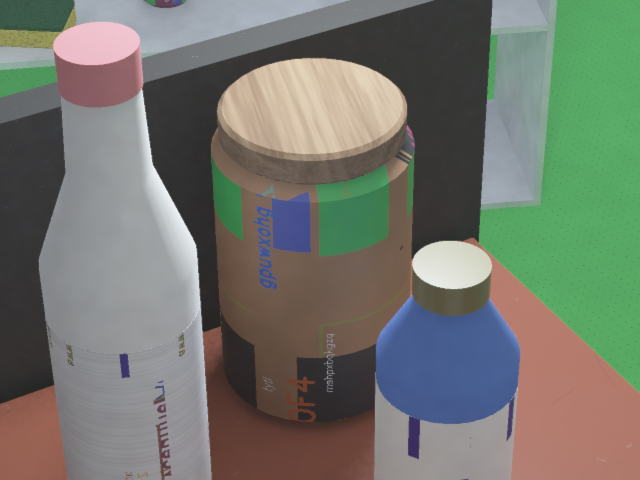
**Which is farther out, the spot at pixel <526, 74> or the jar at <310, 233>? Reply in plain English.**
The more distant is the spot at pixel <526, 74>.

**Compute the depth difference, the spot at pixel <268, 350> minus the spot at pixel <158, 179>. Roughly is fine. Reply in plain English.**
by 120 mm

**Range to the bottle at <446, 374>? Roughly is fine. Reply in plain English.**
Maybe 641 mm.

